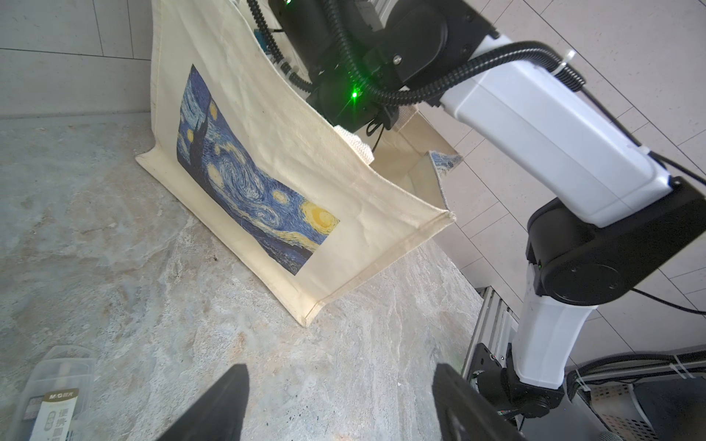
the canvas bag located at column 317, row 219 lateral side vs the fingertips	left
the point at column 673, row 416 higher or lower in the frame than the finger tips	lower
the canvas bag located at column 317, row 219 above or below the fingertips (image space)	above
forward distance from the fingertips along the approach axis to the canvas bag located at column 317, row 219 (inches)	7
